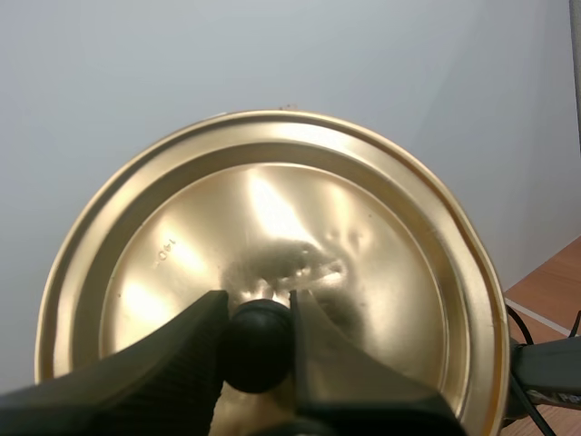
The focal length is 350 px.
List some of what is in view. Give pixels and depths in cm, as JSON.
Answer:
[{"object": "lid", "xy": [271, 236], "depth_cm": 14.5}]

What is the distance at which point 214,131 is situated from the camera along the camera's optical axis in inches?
5.72

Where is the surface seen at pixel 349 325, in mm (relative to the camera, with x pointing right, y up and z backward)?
(20, -42, -137)

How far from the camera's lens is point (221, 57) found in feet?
1.308

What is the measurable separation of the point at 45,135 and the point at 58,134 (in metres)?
0.011

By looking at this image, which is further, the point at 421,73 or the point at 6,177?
the point at 421,73

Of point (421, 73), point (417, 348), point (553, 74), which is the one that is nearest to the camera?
point (417, 348)

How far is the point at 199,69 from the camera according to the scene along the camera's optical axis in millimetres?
394

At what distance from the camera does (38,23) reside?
0.333 meters

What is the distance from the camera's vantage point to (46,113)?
0.353m

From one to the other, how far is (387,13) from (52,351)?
0.498 m

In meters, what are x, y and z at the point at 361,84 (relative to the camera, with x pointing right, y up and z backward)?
(0.086, 0.176, -0.465)

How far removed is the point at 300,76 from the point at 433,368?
38.2cm

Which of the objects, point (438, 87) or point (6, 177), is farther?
point (438, 87)

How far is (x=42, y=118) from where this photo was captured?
353mm

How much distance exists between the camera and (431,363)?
0.135 metres

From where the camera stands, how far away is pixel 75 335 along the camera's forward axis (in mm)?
135

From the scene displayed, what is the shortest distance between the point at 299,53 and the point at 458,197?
346mm
